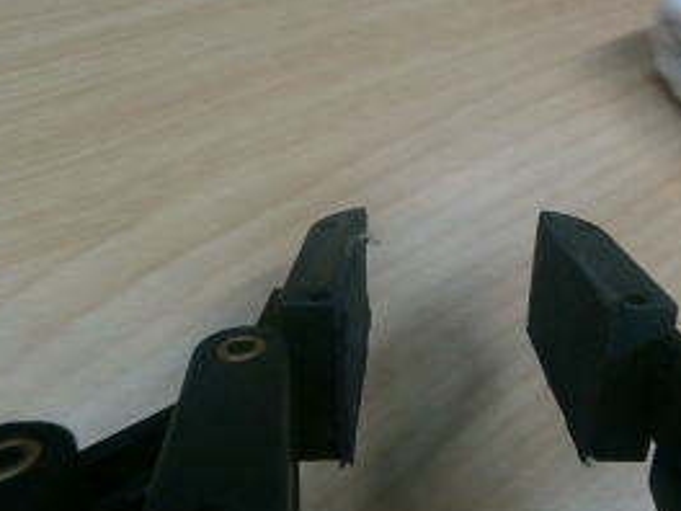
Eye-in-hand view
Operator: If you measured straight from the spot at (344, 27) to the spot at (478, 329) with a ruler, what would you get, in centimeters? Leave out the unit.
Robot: 10.1
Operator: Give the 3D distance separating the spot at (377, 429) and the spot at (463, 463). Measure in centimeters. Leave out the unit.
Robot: 1.8
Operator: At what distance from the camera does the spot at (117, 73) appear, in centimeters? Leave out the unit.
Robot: 15.8
